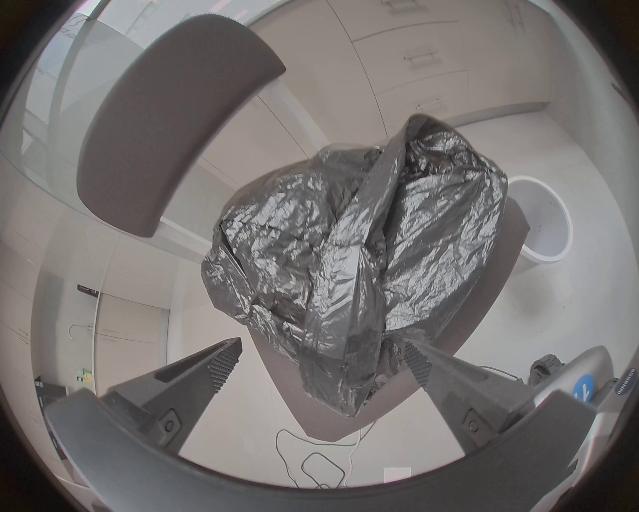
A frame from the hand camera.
Relative to the camera, pixel (433, 197) sits at a depth of thirteen centimetres.
Pixel (336, 140) has a depth from the camera of sixty-seven centimetres.
From the viewpoint of this photo, pixel (332, 98) is fifty centimetres away.
Checking pixel (399, 243) against pixel (167, 196), the farther from the camera turns out to be pixel (167, 196).
Seen from the camera, pixel (326, 127) lies at a depth of sixty-one centimetres.
Pixel (436, 225) appears at a camera distance of twelve centimetres.
The vector from pixel (167, 196) to pixel (433, 197) has a length of thirty-six centimetres.
